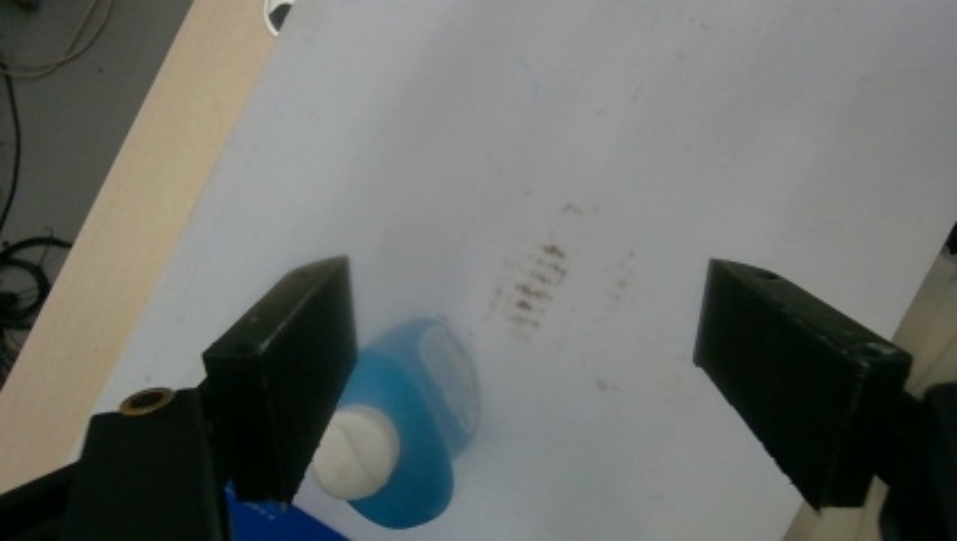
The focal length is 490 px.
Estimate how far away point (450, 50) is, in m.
0.36
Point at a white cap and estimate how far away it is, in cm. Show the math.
Position in the image: (357, 454)
Opposite edges: (337, 497), (377, 412)
Size in the image = sqrt((377 - 337)^2 + (497 - 412)^2) = 94 px
Physical size ≈ 3.2 cm
Depth = focal length * physical size / size in the image = 490 * 3.2 / 94 = 16.7 cm
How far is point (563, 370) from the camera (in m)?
0.35
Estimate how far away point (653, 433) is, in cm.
34.8
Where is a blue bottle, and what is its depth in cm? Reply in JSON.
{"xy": [400, 431], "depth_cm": 19.1}
